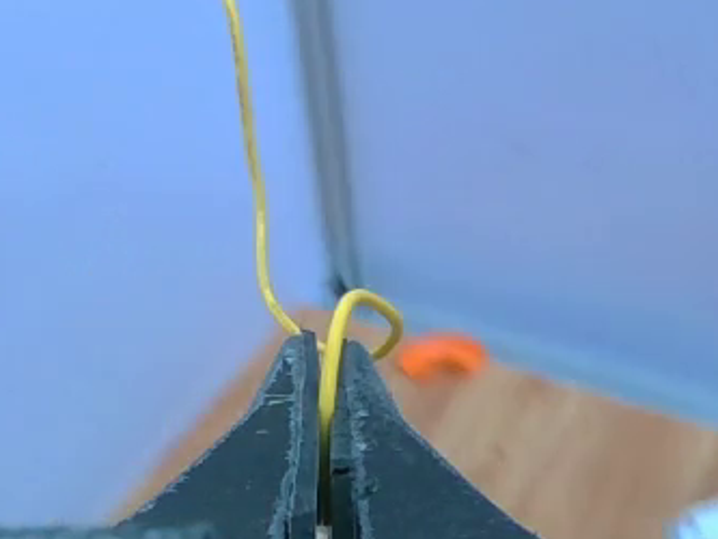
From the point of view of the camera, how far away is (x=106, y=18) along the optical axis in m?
0.675

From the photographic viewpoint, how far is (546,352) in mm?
985

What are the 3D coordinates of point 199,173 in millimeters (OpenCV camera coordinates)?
(-141, -84, 815)

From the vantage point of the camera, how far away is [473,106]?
86.5 centimetres

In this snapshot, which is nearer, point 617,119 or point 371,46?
point 617,119

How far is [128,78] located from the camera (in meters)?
0.708

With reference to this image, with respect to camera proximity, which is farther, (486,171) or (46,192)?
(486,171)

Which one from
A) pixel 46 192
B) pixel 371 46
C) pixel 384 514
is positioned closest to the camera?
pixel 384 514

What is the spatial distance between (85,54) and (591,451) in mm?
534

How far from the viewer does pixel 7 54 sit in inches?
23.84

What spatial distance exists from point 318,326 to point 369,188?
157mm

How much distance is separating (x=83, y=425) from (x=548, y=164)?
0.470 meters

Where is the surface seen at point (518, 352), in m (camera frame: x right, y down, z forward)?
(0.167, 0.087, 0.990)

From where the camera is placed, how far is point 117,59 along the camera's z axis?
2.278ft

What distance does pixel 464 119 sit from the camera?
34.59 inches

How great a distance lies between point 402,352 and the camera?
929 mm

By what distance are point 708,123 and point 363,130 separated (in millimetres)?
334
